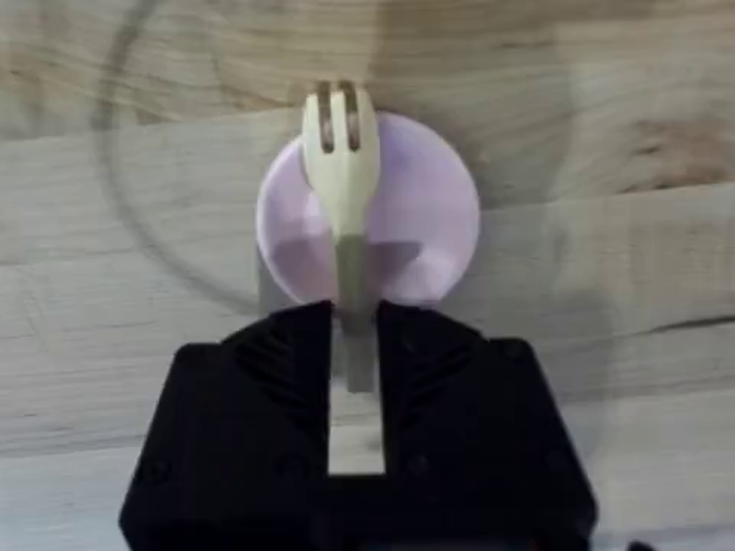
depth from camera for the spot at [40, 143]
~19.4 cm

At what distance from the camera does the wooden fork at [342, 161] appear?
~19.8 cm

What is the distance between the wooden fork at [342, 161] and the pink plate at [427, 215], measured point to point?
~3.6 cm

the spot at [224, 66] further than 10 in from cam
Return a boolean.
false

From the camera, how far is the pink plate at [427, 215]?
~20.2 cm

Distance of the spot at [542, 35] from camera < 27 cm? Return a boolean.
true

